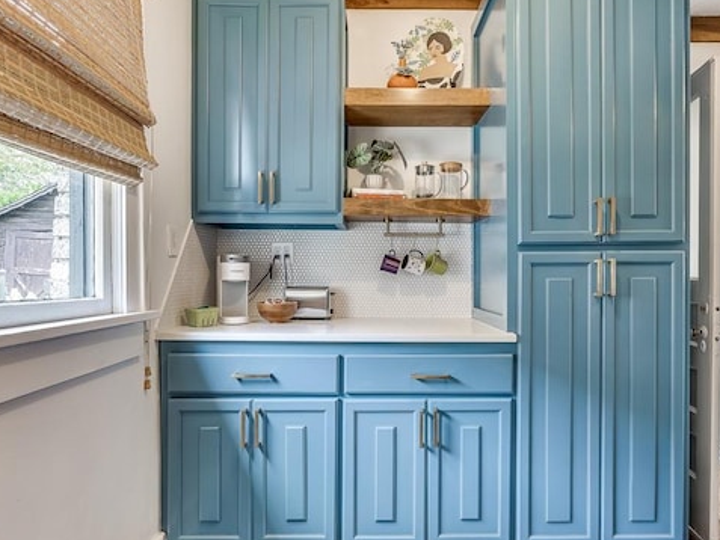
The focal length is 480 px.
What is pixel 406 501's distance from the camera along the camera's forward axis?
5.63 feet

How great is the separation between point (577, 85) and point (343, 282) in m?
1.33

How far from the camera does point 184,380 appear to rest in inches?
69.4

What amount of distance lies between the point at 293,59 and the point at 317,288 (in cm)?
101

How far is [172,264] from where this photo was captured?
1924 millimetres

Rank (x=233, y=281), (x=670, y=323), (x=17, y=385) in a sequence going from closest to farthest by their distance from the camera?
(x=17, y=385) < (x=670, y=323) < (x=233, y=281)

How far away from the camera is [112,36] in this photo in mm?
1338

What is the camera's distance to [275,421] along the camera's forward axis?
1.74 metres

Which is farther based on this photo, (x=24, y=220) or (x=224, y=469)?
(x=224, y=469)

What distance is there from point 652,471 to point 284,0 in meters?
2.36

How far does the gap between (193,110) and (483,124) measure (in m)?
1.27

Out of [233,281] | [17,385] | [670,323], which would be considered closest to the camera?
[17,385]

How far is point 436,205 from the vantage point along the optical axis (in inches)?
80.6

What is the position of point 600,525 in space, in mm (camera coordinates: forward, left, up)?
(1678, -874, -931)

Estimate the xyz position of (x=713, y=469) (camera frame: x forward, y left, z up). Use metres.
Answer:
(1.76, -1.36, -0.77)

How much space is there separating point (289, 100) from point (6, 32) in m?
1.17

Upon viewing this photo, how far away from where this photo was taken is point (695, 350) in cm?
188

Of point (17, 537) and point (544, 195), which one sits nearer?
point (17, 537)

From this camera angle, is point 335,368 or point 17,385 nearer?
point 17,385

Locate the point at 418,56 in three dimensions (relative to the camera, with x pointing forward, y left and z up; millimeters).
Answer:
(2269, -281, 1006)

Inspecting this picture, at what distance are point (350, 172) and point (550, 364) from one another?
1.32 meters

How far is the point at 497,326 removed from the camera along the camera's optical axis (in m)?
1.88

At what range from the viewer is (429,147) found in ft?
7.91
